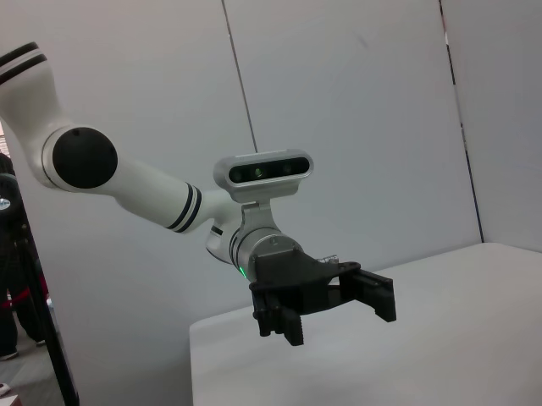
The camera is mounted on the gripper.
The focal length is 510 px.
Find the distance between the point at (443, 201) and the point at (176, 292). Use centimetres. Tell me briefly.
Between the point at (443, 201) and the point at (176, 292), the distance is 52.1 centimetres.
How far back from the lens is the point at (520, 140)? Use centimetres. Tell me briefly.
Measured from the camera, the point at (520, 140) is 83.3 centimetres away.
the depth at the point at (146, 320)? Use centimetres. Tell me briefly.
The distance from the camera to the point at (146, 320) is 87.6 centimetres.
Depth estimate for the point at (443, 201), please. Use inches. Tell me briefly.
The camera is separated from the point at (443, 201) by 38.5 inches.
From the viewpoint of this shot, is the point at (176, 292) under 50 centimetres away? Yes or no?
no
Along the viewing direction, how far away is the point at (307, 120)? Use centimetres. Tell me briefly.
The point at (307, 120) appears at a camera distance of 91.2 centimetres.
